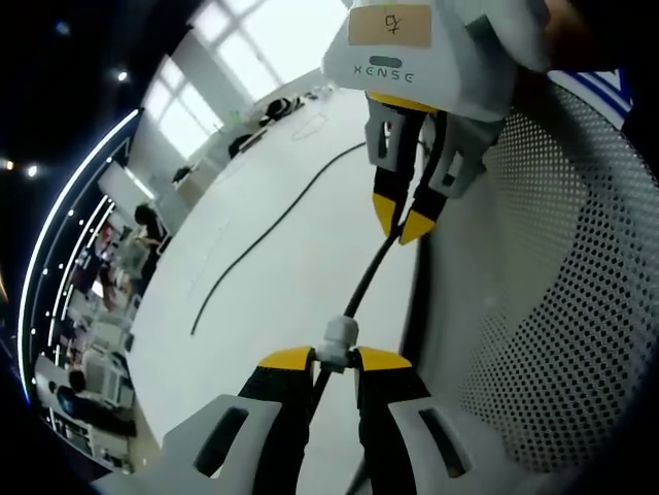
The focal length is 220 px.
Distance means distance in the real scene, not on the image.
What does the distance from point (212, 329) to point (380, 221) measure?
40.9 cm

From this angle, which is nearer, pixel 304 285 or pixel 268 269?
pixel 304 285

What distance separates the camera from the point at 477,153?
0.290ft

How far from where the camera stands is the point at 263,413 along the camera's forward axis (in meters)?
0.050

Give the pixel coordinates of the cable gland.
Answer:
[339,338]

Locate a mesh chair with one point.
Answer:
(556,310)

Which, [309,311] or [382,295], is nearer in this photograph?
[382,295]

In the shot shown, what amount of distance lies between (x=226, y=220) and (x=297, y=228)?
1.184 ft

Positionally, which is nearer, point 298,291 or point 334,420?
point 334,420

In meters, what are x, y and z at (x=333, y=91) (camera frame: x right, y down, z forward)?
(-0.001, -1.056, 1.183)

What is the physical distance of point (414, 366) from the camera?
203 mm

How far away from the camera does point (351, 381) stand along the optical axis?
8.76 inches

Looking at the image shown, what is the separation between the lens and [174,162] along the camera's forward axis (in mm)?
2868

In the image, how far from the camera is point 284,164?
26.95 inches

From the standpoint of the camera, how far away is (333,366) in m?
0.106

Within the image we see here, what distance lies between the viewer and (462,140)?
0.294 feet

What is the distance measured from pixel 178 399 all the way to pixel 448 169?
0.608 meters

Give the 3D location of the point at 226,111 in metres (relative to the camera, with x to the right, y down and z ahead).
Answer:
(-1.423, -1.823, 2.221)

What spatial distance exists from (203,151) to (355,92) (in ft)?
9.301
